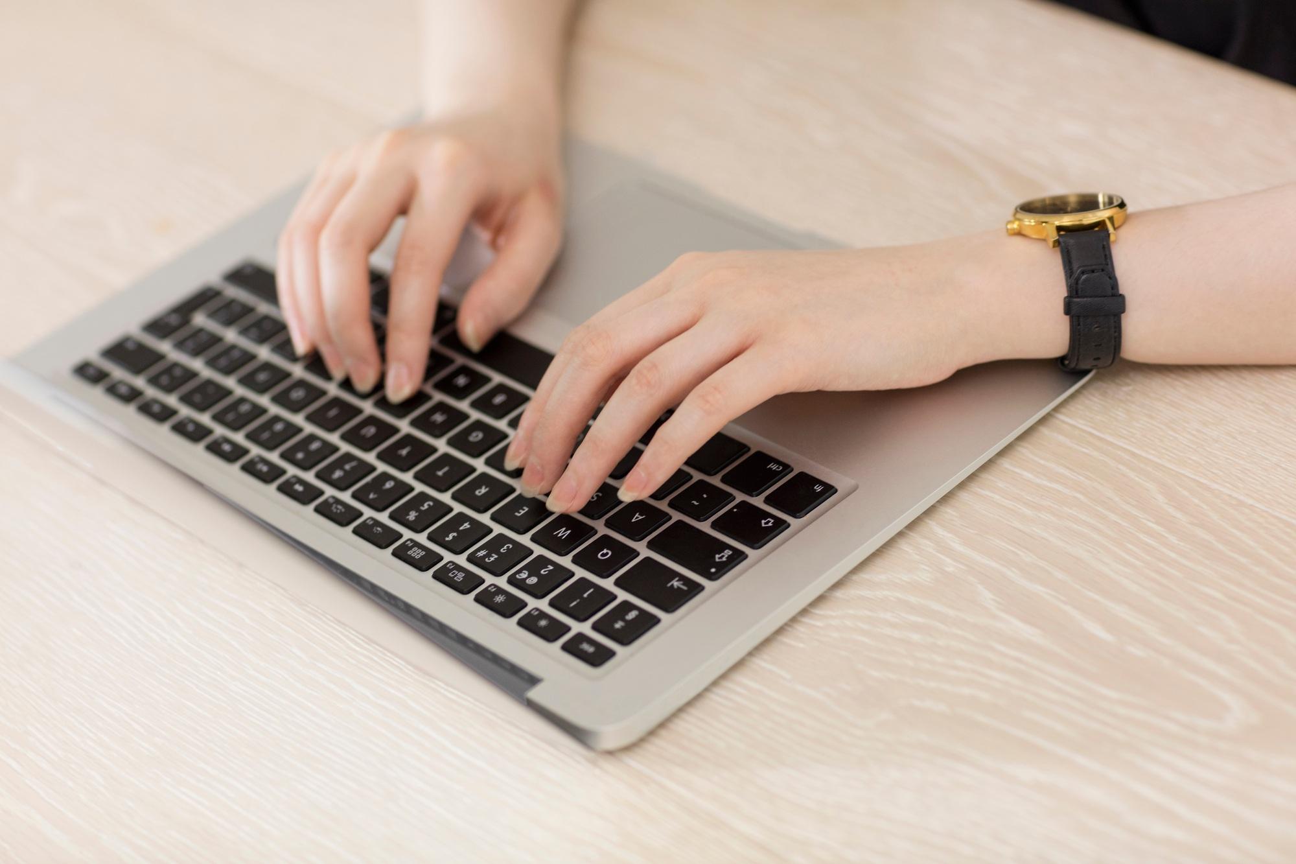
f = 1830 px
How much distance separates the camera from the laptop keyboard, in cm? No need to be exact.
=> 58
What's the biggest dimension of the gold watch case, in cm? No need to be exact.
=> 4
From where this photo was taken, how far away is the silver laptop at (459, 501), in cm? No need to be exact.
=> 57
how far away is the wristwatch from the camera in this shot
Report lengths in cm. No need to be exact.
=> 58
